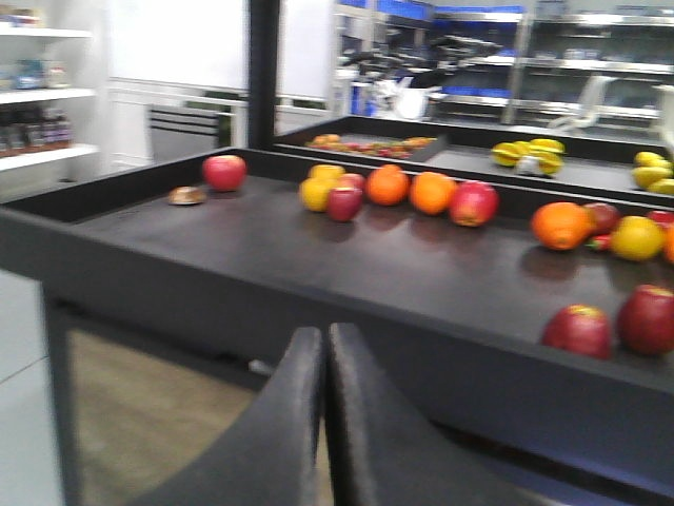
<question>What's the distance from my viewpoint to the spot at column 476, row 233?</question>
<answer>About 107.8cm</answer>
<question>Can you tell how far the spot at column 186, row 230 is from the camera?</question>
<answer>About 100.6cm</answer>
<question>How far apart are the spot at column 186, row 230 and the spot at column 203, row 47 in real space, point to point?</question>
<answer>About 149.9cm</answer>
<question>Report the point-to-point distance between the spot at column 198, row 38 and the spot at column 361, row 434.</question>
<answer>About 240.8cm</answer>
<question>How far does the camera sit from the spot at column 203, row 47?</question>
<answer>About 225.5cm</answer>
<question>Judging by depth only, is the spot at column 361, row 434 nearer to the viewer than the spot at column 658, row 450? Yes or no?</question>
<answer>Yes</answer>
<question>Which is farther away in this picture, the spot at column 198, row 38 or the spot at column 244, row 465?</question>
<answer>The spot at column 198, row 38</answer>
